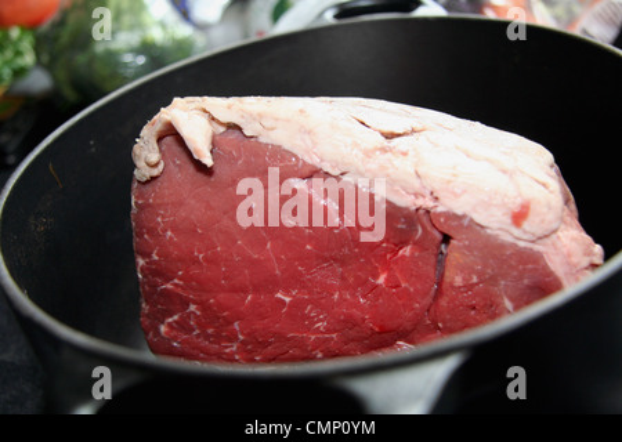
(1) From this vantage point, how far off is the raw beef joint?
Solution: 34.5 centimeters
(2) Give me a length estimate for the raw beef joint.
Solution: 16.5 centimeters
